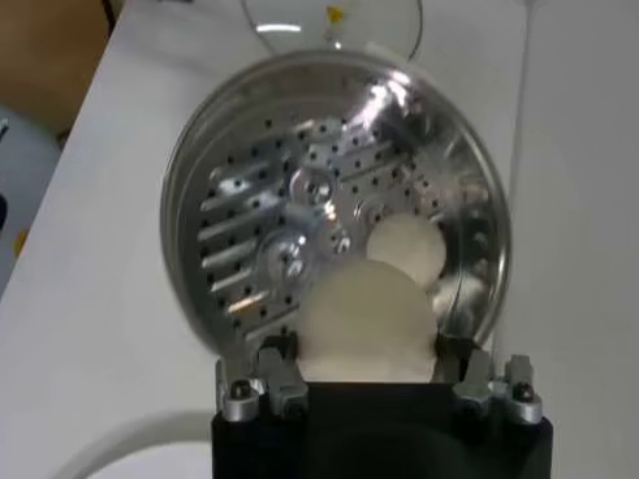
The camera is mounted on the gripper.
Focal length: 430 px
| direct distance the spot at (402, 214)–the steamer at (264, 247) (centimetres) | 13.7 |
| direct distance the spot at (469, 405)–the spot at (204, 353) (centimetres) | 40.5 |
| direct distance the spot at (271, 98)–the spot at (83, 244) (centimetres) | 27.1 |
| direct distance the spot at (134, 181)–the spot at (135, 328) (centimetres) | 17.1 |
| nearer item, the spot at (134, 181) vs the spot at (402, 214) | spot at (402, 214) |
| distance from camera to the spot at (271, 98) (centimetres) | 40.5 |
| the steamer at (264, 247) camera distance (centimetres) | 38.9 |
